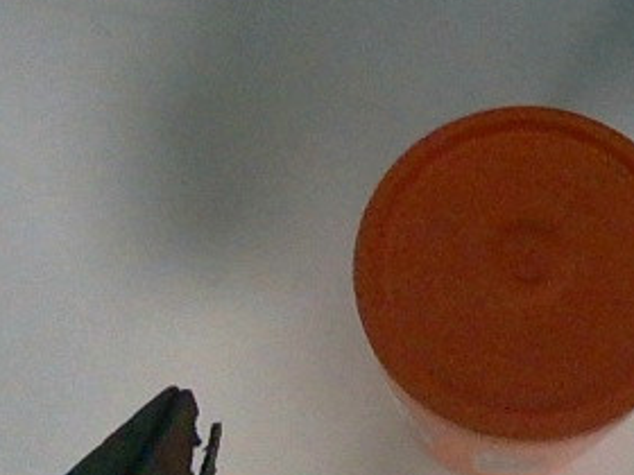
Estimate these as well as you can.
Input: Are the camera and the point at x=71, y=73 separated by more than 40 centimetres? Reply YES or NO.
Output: NO.
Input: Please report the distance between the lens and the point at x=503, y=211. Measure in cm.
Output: 11.5 centimetres.
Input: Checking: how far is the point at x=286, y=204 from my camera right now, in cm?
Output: 20.7 centimetres.
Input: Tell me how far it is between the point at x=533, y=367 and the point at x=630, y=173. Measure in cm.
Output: 2.9 centimetres.
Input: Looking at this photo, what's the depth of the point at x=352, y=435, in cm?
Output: 19.0 centimetres.
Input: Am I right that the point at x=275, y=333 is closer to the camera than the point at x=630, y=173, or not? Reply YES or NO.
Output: NO.
